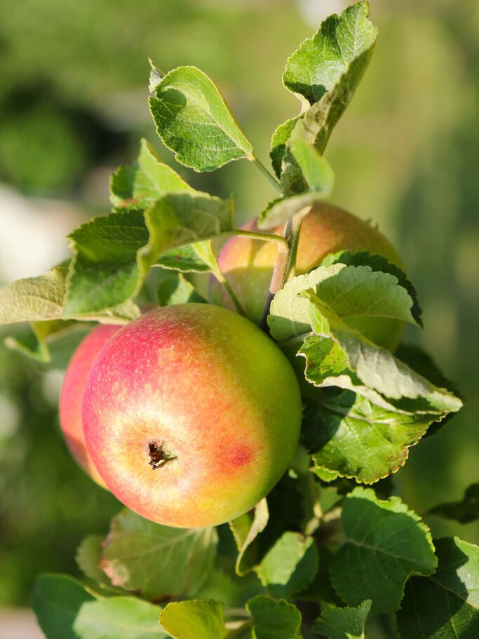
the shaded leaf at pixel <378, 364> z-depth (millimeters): 297
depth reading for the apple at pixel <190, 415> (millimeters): 330
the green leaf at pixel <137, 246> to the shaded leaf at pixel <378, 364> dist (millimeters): 83
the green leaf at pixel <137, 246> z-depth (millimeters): 306
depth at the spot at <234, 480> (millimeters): 335
